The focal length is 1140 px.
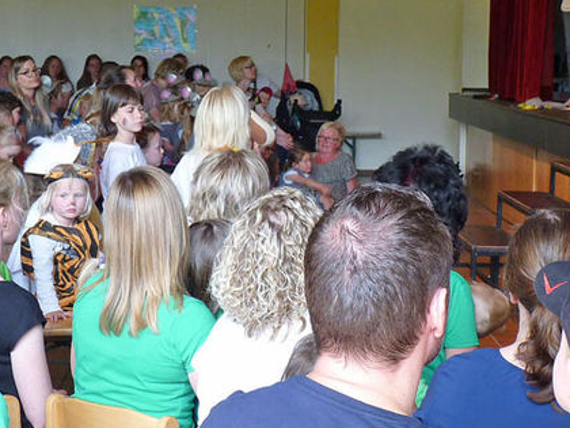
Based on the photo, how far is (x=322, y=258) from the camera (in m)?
1.41

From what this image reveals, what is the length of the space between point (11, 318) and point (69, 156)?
8.00ft

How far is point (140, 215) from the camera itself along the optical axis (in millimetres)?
2710

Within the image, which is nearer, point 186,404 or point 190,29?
point 186,404

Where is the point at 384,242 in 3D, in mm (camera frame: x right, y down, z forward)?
(123, 35, 1397)

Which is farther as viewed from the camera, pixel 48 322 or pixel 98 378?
pixel 48 322

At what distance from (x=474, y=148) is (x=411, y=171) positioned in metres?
7.69

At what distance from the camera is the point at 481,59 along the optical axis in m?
11.6

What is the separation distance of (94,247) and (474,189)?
7401 millimetres

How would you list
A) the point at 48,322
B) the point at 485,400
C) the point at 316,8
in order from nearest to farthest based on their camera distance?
the point at 485,400 < the point at 48,322 < the point at 316,8

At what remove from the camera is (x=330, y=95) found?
12.2 metres

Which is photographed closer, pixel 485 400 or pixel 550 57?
pixel 485 400

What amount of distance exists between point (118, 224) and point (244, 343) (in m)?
0.48

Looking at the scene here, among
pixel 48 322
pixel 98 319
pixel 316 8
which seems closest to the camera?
pixel 98 319

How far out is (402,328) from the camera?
1370 millimetres

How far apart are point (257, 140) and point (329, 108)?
5.88 metres

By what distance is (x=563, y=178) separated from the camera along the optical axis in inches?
296

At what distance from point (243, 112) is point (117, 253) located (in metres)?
2.19

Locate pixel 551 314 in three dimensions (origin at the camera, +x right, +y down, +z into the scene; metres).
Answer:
(0.43, 0.16, 1.84)

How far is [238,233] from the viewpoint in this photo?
8.39ft

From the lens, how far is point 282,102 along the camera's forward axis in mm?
10623

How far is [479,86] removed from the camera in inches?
455

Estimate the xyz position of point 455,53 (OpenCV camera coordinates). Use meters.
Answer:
(1.85, -1.74, 12.19)
